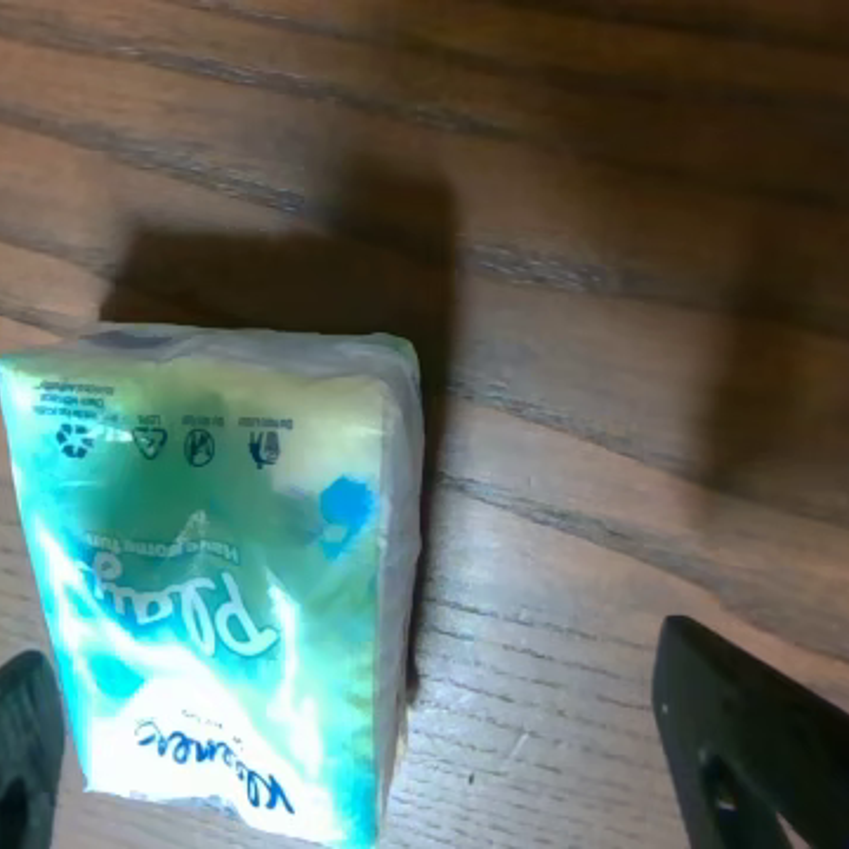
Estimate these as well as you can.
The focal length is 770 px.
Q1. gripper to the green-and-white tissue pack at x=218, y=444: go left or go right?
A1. left

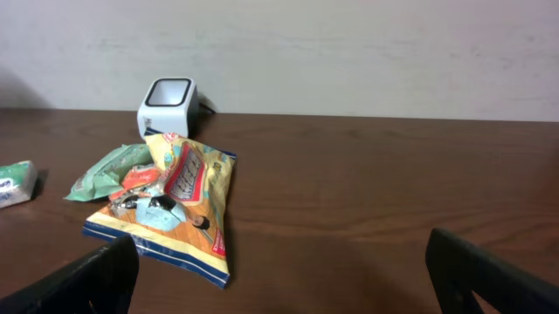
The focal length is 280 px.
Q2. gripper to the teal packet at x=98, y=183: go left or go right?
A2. left

